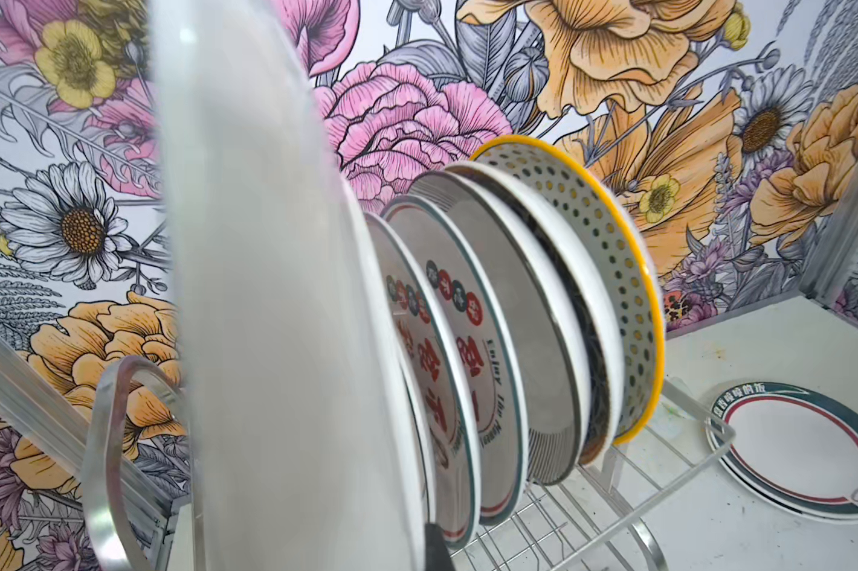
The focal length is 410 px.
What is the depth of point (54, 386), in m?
0.531
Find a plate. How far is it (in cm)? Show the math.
Location: (438, 246)
Endpoints: (421, 198), (518, 500)
Size in pixels = sqrt((518 - 421)^2 + (500 - 198)^2) = 317 px
Actual size: about 14.5 cm
Depth = focal length * actual size / size in pixels = 410 * 14.5 / 317 = 18.8 cm
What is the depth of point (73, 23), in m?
0.346
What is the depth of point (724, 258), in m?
0.664
